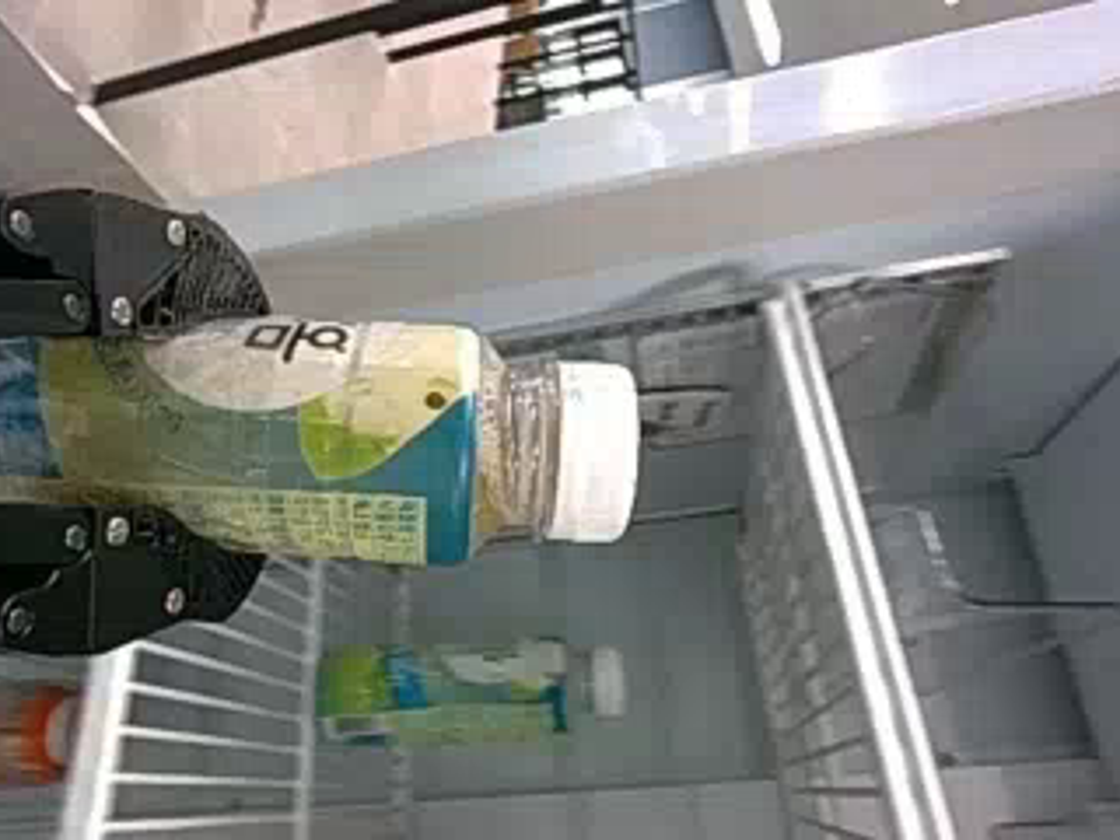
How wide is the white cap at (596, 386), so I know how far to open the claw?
16 millimeters

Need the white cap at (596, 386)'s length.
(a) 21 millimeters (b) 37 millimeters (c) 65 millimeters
b

